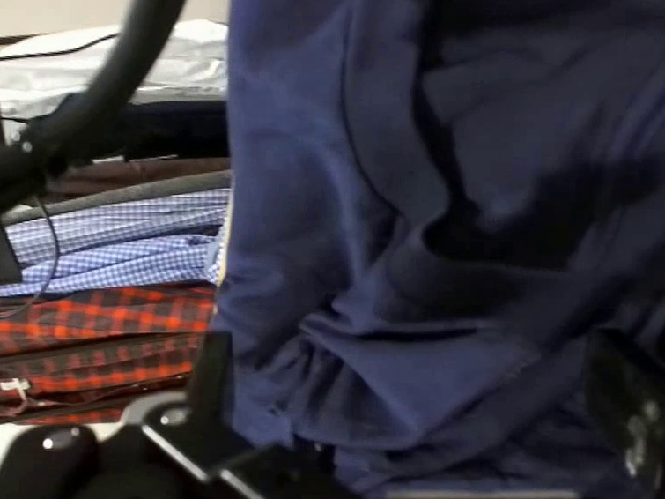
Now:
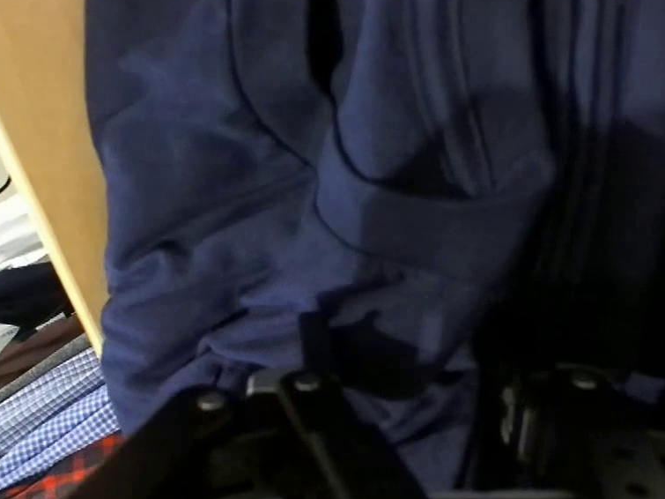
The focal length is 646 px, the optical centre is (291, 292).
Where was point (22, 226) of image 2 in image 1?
hidden
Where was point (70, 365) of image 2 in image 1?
[118, 208]
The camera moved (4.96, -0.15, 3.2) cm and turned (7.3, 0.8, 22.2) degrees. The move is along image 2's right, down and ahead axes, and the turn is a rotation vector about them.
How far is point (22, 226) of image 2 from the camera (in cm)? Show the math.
Same point in image 1: hidden, so can't triangulate
Depth ≈ 140.2 cm
